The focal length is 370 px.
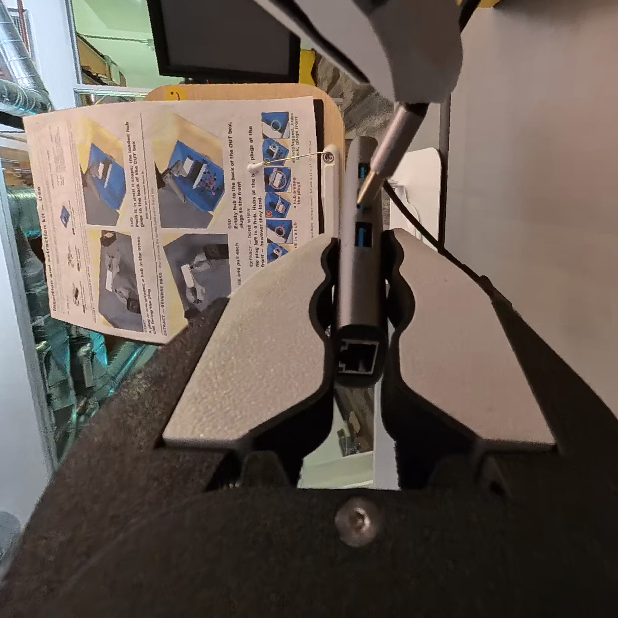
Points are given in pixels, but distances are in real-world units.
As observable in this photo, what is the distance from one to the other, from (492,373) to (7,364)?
3.291 meters

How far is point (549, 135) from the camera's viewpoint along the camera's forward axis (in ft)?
0.789

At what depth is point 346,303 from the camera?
96 millimetres

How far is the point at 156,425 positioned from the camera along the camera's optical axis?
7.3 centimetres

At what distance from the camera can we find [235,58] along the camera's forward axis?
32.21 inches

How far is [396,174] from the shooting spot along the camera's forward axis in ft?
1.724

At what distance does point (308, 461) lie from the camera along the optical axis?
164.77 inches

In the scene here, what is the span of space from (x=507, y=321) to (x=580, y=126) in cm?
22.7

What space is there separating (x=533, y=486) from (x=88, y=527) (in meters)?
0.065

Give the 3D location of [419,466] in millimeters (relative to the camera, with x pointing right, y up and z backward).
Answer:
(99, -131, -327)

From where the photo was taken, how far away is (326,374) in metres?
0.077

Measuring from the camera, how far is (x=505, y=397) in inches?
2.70

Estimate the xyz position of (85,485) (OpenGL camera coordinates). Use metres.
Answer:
(-0.032, -0.025, -0.066)

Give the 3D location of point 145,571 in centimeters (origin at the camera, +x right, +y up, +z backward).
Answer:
(-1.8, -3.0, -5.3)

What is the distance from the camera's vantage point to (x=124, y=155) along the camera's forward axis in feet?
1.452
